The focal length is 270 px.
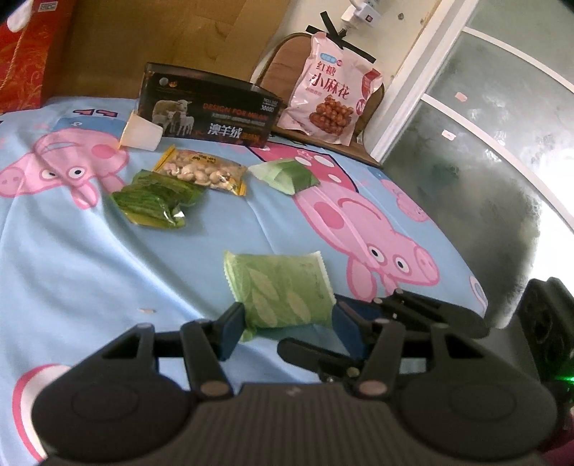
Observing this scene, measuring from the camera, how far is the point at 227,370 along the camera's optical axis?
0.462ft

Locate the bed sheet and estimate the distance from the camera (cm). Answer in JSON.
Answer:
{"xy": [89, 271], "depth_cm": 13.3}

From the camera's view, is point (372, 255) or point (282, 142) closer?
point (372, 255)

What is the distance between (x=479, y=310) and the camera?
36.0 cm

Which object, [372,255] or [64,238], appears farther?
[372,255]

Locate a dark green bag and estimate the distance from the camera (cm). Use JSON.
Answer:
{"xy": [154, 200], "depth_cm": 18.5}

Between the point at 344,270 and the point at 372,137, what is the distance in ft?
2.04

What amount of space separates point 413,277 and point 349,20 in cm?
56.4

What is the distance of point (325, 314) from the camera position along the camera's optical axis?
175 millimetres

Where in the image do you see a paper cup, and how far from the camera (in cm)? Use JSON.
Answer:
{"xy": [141, 134], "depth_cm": 23.5}

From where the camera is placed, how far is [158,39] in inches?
13.27

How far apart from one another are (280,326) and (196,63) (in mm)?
524

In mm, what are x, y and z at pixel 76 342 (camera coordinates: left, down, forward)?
(119, 52, 103)

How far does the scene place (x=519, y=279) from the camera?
0.45 m

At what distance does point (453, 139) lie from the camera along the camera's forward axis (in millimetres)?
554

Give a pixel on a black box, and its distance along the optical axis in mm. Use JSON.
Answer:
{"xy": [212, 107], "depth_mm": 304}

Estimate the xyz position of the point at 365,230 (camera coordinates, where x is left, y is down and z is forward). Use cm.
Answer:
(-9.4, -2.1, 33.9)

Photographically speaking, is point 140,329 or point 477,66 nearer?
point 140,329

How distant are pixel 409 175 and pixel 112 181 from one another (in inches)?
27.36

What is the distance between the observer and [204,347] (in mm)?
77

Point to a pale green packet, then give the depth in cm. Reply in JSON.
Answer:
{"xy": [277, 288], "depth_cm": 16.7}

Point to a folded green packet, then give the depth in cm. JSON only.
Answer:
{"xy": [287, 176], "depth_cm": 30.7}

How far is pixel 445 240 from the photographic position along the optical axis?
1.610 feet
